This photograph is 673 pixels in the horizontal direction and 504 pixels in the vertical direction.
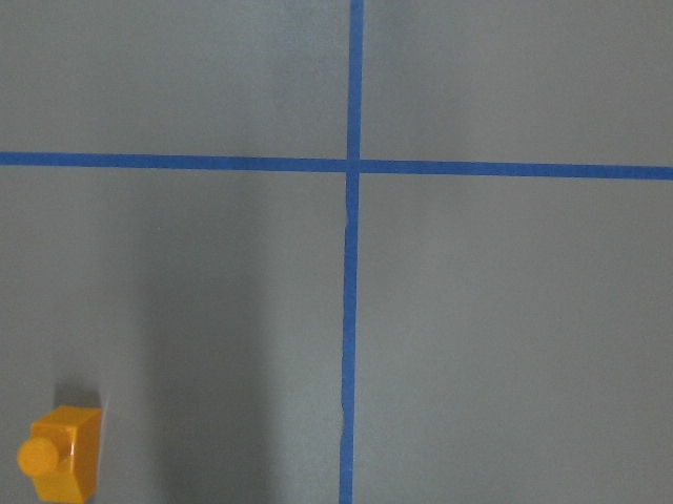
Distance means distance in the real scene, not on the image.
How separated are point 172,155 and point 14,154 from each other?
0.118 meters

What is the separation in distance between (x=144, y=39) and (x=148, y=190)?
0.113m

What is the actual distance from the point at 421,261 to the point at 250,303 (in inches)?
5.20

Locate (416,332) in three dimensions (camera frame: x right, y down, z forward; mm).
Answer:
(60, 62, 367)

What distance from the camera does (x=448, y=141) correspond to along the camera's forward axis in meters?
0.366

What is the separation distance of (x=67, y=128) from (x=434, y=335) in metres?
0.315

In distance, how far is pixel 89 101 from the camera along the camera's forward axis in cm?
36.2

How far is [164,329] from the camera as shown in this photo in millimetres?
364

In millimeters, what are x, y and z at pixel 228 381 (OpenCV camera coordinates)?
(-82, 99, 365)

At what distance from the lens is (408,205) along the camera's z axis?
0.366 metres

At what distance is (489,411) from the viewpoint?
36.8 cm

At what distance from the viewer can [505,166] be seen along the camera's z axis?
0.367 m

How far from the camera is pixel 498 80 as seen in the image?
0.367 meters

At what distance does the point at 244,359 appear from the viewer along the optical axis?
36.5 cm

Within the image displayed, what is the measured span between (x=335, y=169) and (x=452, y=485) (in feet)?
0.836

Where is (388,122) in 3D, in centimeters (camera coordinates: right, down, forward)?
(3.8, -9.6, 36.5)

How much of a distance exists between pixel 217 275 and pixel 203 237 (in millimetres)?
30

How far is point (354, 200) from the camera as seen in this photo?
1.199 feet
